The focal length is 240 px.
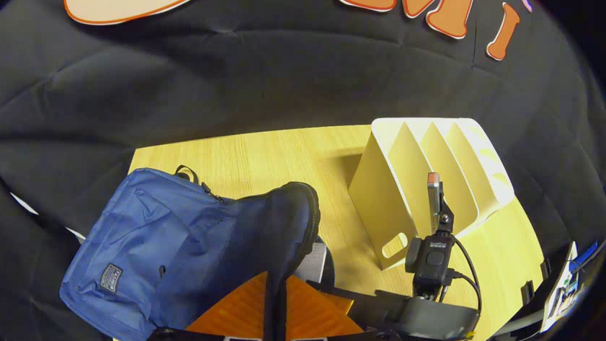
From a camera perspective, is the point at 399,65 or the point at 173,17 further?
the point at 399,65

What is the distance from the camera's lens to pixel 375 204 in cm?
40.0

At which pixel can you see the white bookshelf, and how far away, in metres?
(414, 169), 0.407 metres

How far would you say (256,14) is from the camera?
10.83 inches

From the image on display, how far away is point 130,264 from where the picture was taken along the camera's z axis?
0.235 meters

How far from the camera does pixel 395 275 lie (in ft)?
1.258

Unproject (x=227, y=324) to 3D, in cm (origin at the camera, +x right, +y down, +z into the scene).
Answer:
(-2.9, 7.3, 7.3)

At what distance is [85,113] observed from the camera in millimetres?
298

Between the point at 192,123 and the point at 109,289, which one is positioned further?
the point at 192,123

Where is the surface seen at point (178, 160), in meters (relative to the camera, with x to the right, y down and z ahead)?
(-0.302, -0.031, 0.503)

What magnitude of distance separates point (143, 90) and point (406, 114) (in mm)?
672

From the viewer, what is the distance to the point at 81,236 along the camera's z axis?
512 mm

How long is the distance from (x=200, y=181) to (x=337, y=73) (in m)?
0.398

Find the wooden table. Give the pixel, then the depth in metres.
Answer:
[272, 161], 0.542 metres

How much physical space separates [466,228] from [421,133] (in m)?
0.239

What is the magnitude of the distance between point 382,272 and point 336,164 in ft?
0.988

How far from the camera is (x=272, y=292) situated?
0.109m

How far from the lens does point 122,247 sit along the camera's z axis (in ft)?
0.802

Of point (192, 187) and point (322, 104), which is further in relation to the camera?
point (322, 104)

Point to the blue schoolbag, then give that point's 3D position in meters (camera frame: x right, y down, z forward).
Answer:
(149,255), at (-0.217, 0.139, 0.257)
